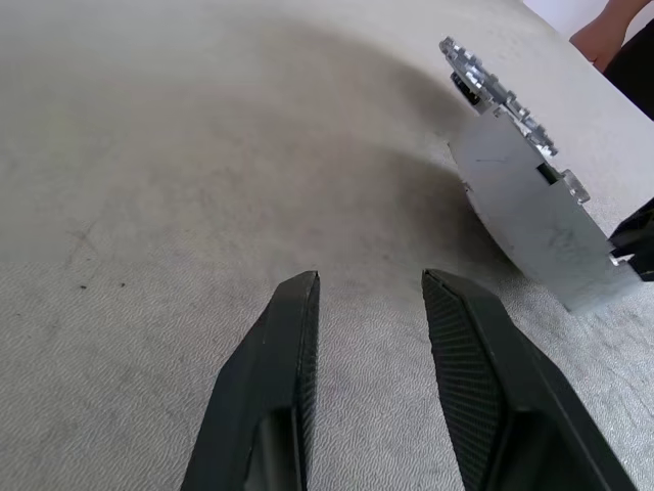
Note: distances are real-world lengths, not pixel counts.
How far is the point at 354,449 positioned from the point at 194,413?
0.046m

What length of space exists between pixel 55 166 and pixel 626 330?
10.04 inches

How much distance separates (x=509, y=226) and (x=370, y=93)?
0.128m

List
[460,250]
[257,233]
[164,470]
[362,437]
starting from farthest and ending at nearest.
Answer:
[460,250], [257,233], [362,437], [164,470]

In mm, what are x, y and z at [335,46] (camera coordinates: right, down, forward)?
(6, -129, 257)

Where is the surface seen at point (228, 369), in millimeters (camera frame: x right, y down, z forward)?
(-18, 22, 73)

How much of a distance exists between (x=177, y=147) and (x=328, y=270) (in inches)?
2.89

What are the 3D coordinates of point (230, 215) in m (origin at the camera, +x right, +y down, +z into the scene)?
(-0.034, -0.012, 0.145)

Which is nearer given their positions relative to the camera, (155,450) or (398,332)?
(155,450)

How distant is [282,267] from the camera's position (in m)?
0.141

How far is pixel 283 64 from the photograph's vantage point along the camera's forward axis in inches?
8.46

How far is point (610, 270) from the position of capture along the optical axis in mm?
140

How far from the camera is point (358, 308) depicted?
0.475 feet

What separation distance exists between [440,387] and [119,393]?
0.264ft

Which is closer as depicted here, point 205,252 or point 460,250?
point 205,252

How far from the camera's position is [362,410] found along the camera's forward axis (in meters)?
0.123

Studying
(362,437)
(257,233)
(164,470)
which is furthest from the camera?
(257,233)

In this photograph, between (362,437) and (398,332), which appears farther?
(398,332)

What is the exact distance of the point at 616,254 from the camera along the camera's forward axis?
14.6cm

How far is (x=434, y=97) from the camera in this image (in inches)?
10.82

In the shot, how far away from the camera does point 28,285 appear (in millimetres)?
106

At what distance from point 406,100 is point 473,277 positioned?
13.1 centimetres

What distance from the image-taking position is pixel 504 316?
0.244ft
